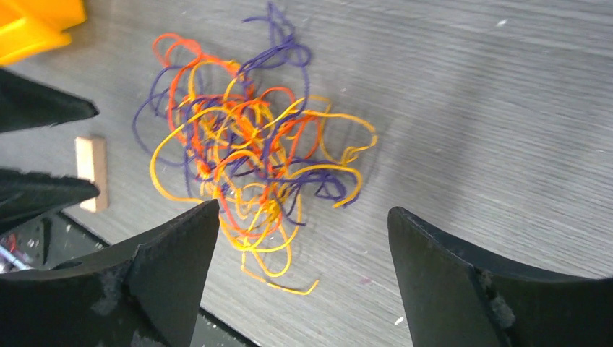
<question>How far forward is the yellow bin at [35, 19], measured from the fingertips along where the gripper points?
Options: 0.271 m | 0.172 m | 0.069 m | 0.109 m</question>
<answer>0.172 m</answer>
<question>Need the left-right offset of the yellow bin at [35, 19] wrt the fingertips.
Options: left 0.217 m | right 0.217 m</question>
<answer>left 0.217 m</answer>
